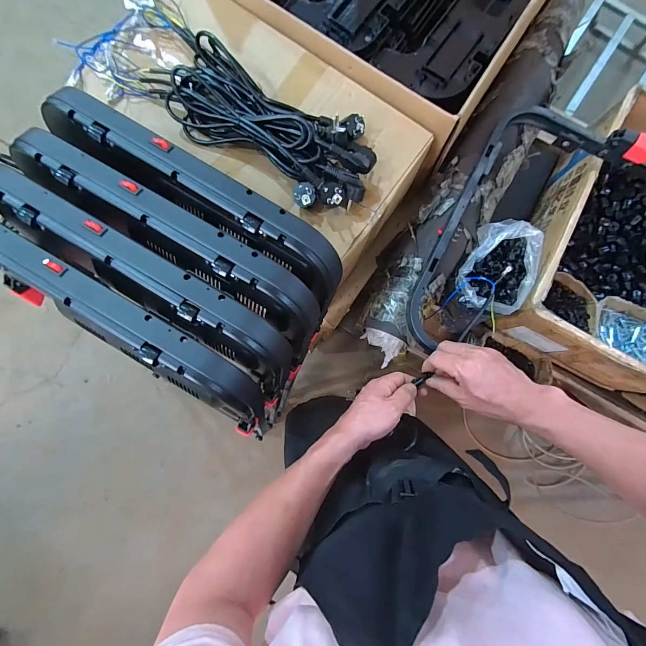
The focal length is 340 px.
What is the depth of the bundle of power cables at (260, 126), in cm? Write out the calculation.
Edges: (143, 71), (365, 193)
Real span ≈ 40.3 cm
Apparent span = √((365 − 143)² + (193 − 71)²) = 253 px
Depth = focal length × real span / apparent span = 340 × 40.3 / 253 = 54.2 cm
